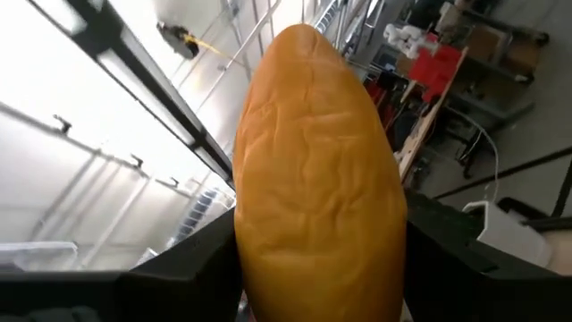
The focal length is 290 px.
Determine whether the surface at (120, 98) is located at a distance greater than 4m from the camera. Reply YES or NO.
NO
Range to the surface at (478, 57) in m? Digits only.
2.99
Which of the surface at (343, 202) or the surface at (302, 14) is the shorter distance from the camera?
surface at (343, 202)
Please report the distance between the lens and the surface at (27, 231). (in m) Digits only.
2.26
